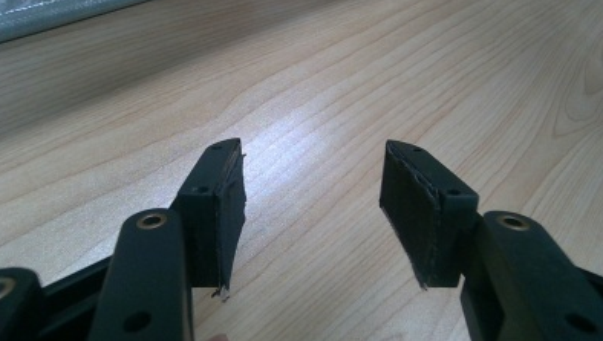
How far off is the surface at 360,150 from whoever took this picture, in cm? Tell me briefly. In this image, the depth of the surface at 360,150 is roughly 17.0 cm.
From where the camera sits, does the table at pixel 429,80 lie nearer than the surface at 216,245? no
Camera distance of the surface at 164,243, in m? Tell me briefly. Looking through the camera, the surface at 164,243 is about 0.067 m away.
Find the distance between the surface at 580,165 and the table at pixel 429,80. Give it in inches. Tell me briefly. The Euclidean distance from the surface at 580,165 to the table at pixel 429,80 measures 4.5 in.
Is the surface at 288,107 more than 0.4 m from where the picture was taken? no
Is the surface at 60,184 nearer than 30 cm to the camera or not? yes
